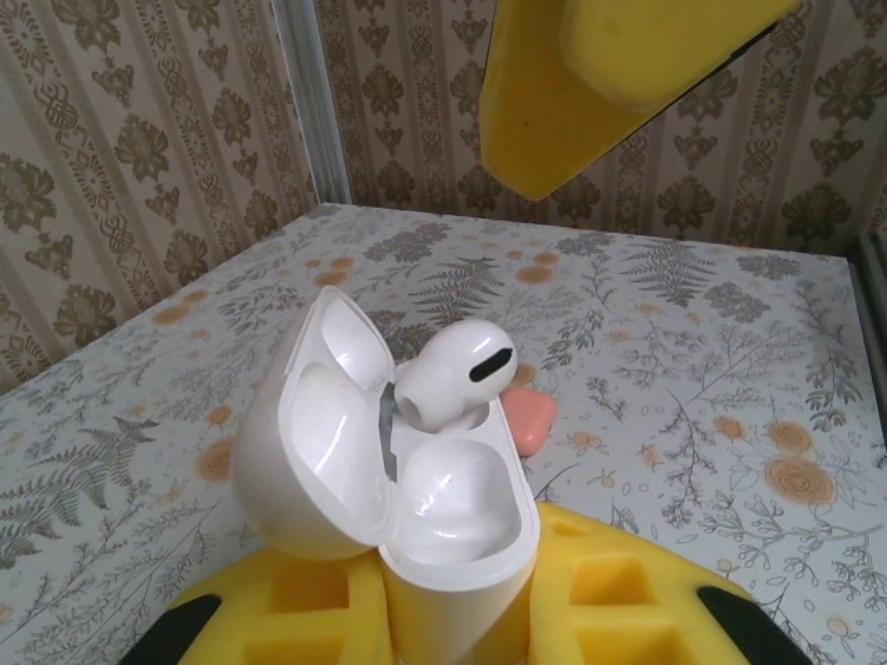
**Question:** Getting the white earbud to the charging case near (330, 488) means moving it which way on screen, right or left?
**Answer:** left

**Question:** Relative to where the charging case near (330, 488) is in the frame, is the white earbud up or down?
**Answer:** up

**Question:** Is the white earbud narrower than a width of 1 inch?
**Answer:** yes

